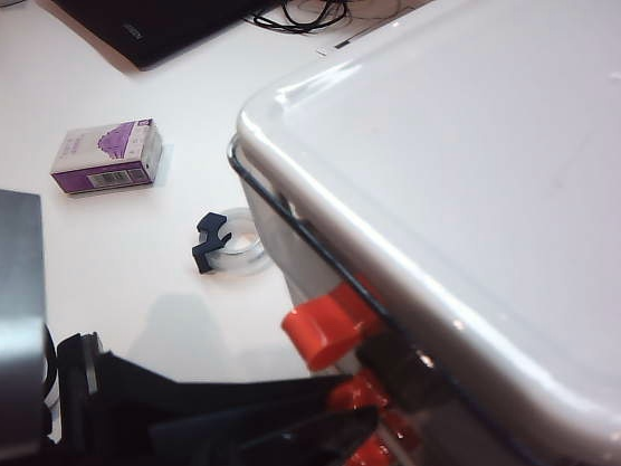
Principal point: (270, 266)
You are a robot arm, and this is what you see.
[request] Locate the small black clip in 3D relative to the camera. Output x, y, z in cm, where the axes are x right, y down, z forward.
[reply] [-3.8, -1.6, 32.1]
